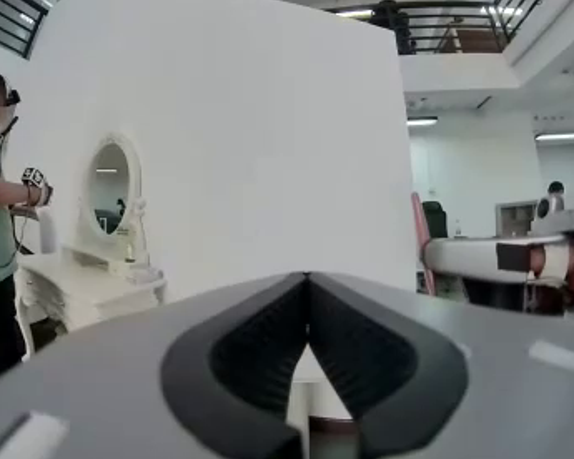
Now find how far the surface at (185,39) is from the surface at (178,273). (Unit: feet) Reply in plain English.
About 4.7 ft.
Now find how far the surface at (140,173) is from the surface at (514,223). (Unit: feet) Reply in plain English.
About 14.9 ft.
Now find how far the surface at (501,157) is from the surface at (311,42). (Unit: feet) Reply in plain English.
About 12.5 ft.
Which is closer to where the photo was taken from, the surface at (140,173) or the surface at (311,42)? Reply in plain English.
Looks like the surface at (311,42).
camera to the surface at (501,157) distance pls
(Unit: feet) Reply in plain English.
Depth: 10.0 ft.
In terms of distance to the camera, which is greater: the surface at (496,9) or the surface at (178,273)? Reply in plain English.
Looks like the surface at (496,9).
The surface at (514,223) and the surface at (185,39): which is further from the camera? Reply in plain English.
That would be the surface at (514,223).
